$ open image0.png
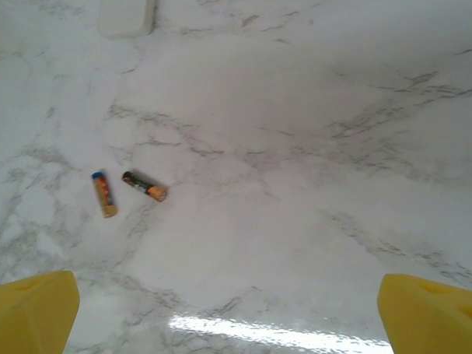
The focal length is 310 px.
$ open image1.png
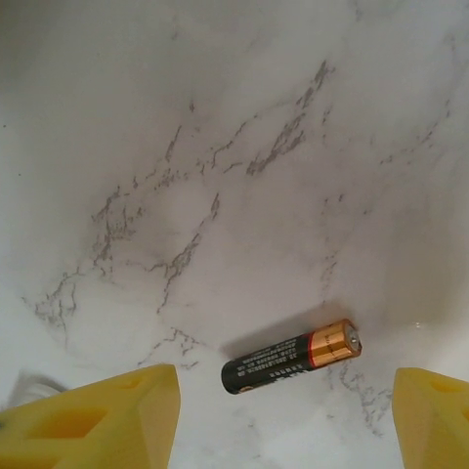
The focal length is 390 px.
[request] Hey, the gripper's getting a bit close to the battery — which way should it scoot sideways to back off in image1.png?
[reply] left
